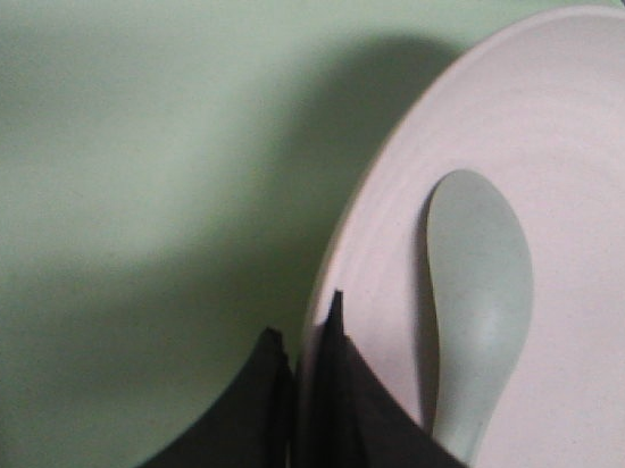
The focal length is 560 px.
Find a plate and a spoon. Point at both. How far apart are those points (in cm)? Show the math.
Plate: pixel (556, 108), depth ~ 18.8 cm
Spoon: pixel (481, 266), depth ~ 17.5 cm
Gap in the image plane ~ 6.0 cm
Depth gap = 18.8 - 17.5 = 1.3 cm
Total distance = sqrt(gap in the image plane**2 + depth gap**2) = sqrt(6.0**2 + 1.3**2) = 6.1 cm
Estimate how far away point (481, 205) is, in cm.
17.7
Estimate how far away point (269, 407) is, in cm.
9.1
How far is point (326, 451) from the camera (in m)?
0.097
